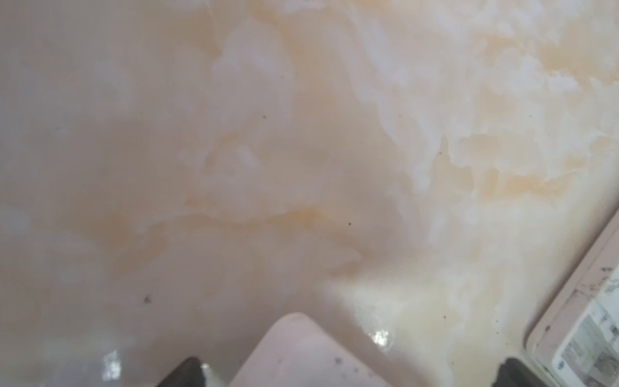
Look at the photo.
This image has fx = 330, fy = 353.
1. In three-dimensional space, how far apart are pixel 168,371 and pixel 505,344?
14 cm
2. I'd like the distance from the camera to pixel 168,371.
11 cm
3. At what distance from the camera does pixel 446,110 appear?
12 cm
4. Measure the straight-line distance from pixel 22,141 to pixel 357,5.
10 cm
5. So how far away from us is pixel 505,344 in this picture?
14 cm
